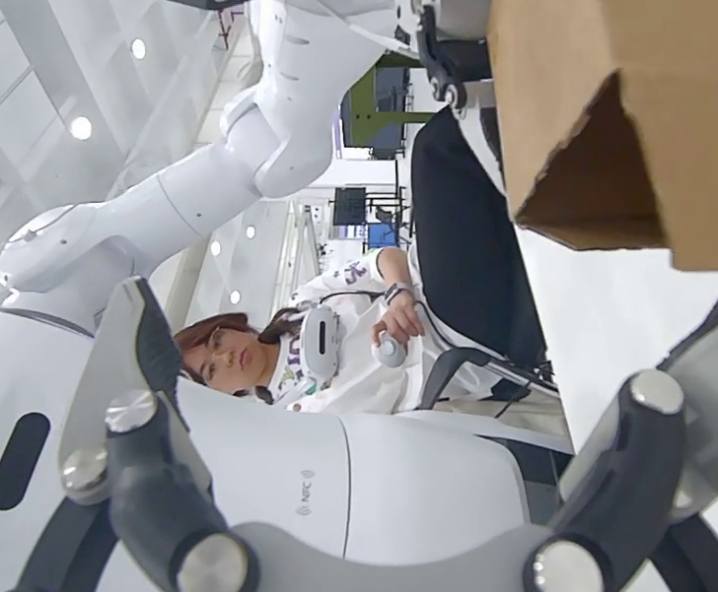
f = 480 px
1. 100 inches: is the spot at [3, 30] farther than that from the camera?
Yes.
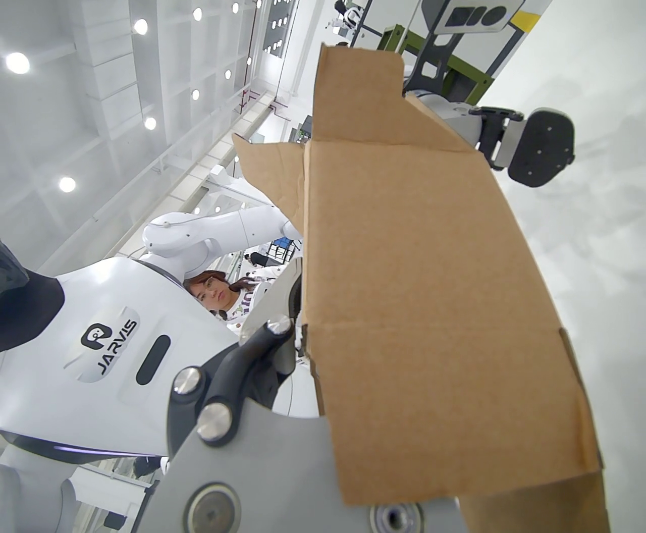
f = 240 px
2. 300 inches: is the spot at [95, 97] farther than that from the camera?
No.
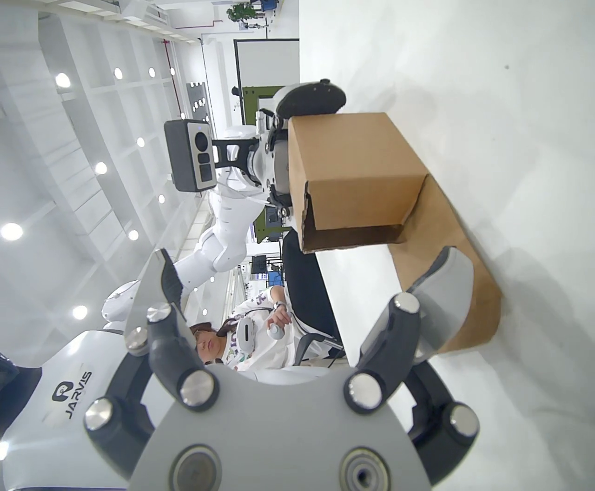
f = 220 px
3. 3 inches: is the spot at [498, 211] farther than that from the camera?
Yes.
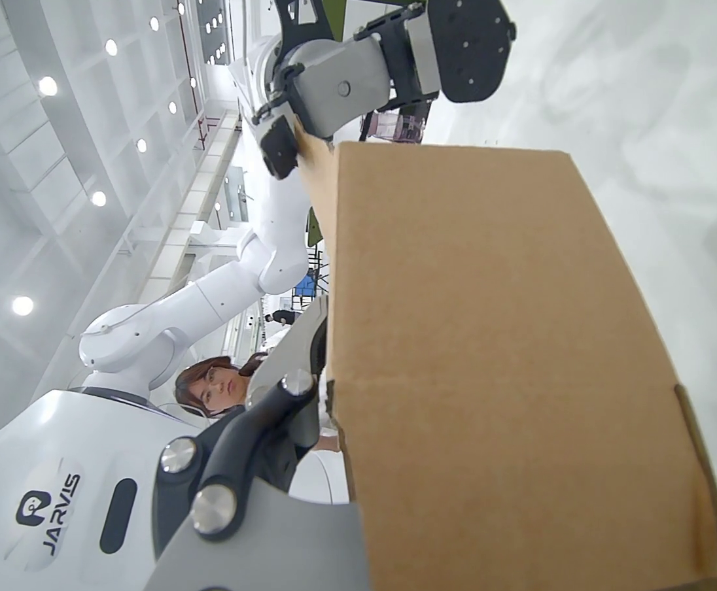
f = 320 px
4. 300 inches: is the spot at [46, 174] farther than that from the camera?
No.
